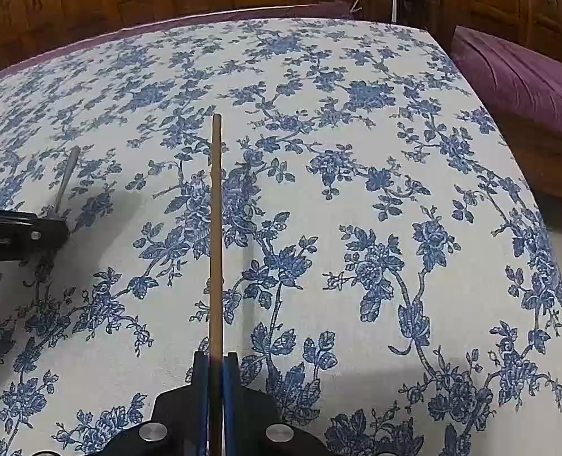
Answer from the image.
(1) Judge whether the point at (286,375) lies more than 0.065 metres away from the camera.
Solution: Yep.
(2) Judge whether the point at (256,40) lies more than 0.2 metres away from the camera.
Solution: Yep.
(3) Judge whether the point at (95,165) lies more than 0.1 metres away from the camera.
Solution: Yep.
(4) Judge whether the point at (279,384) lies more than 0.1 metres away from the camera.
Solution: Yep.
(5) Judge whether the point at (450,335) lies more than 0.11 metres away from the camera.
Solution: Yep.
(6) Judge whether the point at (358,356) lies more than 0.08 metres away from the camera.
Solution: Yep.
